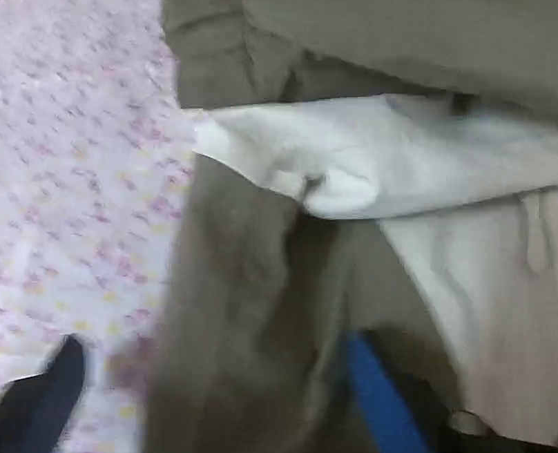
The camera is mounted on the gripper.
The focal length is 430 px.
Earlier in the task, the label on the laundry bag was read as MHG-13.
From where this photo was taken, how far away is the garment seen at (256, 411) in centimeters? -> 10.8 centimetres
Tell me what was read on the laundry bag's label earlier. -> The laundry bag's label was read as MHG-13.
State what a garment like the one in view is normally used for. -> Being worn as clothing
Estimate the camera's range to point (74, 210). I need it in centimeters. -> 15.4 centimetres
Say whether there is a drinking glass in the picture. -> No, there isn't.
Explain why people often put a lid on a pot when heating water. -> A lid keeps the heat in, so the water boils faster.
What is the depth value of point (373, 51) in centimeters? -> 11.4 centimetres
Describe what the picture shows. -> A blurry close-up shows olive-brown and white fabric lying on a pale surface with a pink floral pattern, with dark and blue gripper parts at the bottom edge.
